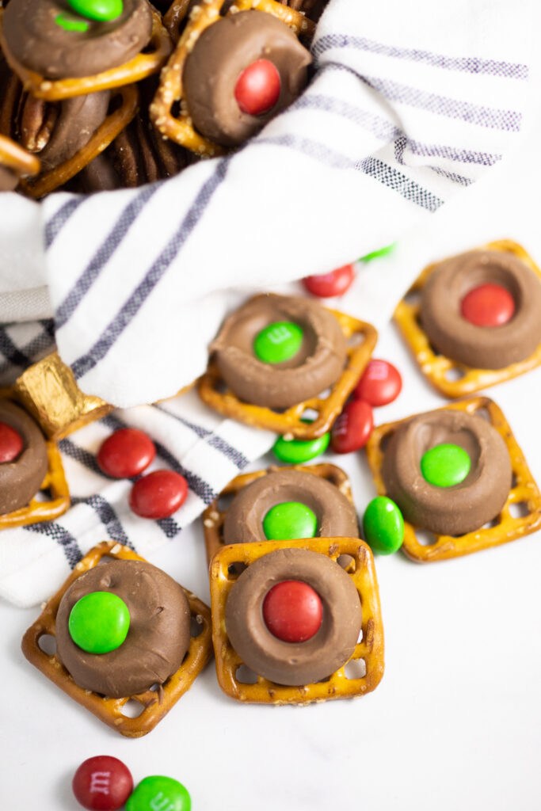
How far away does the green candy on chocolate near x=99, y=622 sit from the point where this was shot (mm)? 241
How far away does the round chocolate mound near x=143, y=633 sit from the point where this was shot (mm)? 244
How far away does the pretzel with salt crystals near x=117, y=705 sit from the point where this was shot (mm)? 246
